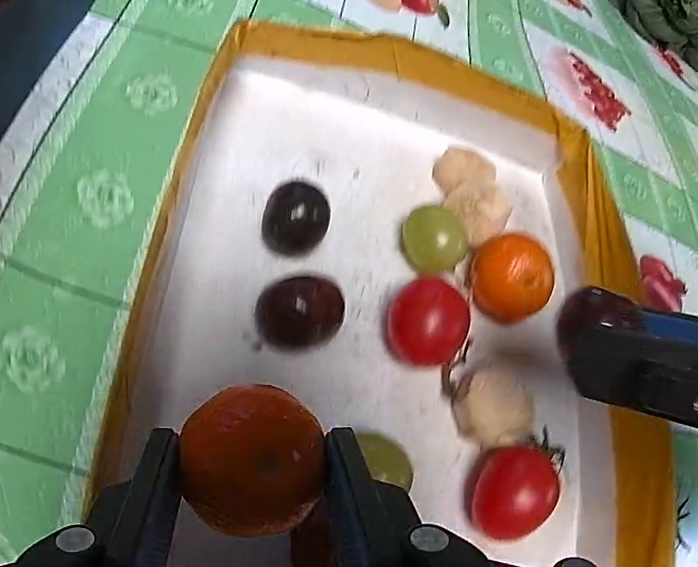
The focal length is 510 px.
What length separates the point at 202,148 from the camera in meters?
0.19

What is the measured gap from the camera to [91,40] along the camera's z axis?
0.19 meters

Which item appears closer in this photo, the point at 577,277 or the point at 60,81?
the point at 60,81

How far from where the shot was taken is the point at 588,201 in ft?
0.76

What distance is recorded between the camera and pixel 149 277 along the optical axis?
5.04 inches

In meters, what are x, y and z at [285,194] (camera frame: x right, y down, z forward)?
(-0.022, -0.032, 0.178)

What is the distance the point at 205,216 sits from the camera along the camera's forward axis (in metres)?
0.18

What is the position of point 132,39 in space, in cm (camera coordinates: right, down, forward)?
(-9.6, -11.7, 20.4)

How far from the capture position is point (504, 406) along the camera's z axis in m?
0.18

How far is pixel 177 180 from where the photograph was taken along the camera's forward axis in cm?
14.6

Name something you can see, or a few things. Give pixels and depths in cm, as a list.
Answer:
- desk (45, 299): 14.5 cm
- white tray (359, 117): 23.9 cm
- green grape (434, 238): 19.6 cm
- tomato (427, 321): 17.2 cm
- orange (252, 473): 9.9 cm

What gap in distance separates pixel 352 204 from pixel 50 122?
0.13 meters

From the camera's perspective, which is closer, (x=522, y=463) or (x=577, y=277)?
(x=522, y=463)

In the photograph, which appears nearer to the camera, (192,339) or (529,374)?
(192,339)

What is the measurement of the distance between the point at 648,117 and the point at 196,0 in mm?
380

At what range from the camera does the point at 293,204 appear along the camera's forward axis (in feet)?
0.58

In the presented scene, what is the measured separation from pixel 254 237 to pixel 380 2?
0.19 m

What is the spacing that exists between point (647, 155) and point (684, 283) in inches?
4.41
